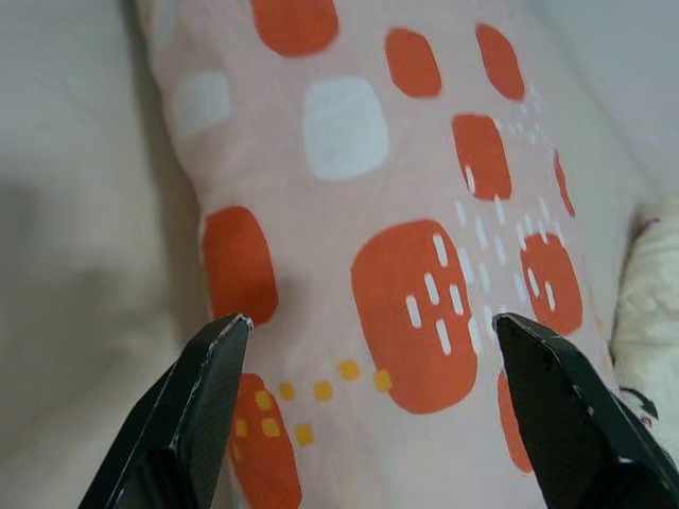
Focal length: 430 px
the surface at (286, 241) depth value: 219 mm
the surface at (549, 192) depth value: 288 mm
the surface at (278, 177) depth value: 225 mm
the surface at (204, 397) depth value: 79 mm
